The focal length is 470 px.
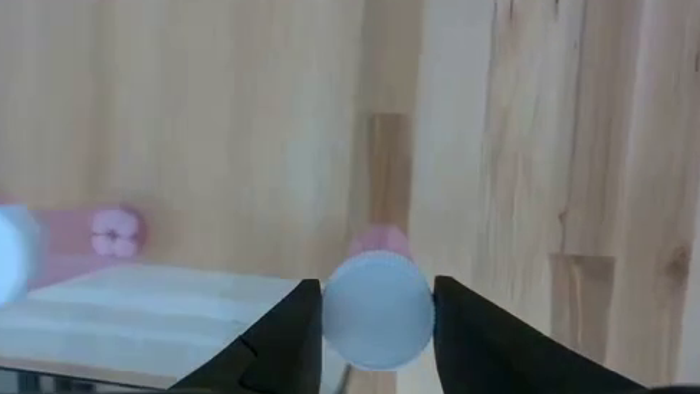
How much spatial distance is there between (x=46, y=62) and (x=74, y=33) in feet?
0.051

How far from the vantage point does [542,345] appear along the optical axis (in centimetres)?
7.2

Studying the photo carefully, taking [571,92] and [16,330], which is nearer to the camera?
[16,330]

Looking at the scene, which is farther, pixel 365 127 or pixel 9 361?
pixel 365 127

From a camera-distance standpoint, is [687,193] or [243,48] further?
[687,193]

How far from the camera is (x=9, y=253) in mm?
111

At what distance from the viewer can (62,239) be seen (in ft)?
0.428

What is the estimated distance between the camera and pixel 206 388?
0.188ft

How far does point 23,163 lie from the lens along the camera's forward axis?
6.94 inches

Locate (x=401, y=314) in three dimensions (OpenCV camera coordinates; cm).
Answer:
(1.1, 2.6, 10.2)

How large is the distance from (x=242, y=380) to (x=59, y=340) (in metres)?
0.158

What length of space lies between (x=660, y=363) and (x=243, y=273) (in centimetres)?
28.0

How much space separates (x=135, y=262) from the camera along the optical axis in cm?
17.3

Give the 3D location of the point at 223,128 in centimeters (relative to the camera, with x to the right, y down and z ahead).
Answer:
(-4.6, -2.5, 16.8)

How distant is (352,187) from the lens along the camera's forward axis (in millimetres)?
168

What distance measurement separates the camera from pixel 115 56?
0.562 feet

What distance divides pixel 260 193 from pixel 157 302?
0.059m

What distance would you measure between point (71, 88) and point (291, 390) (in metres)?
0.160

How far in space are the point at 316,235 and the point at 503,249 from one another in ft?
0.584

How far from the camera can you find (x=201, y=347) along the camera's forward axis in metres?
0.171

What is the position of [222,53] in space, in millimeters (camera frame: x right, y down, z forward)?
(-46, -51, 168)
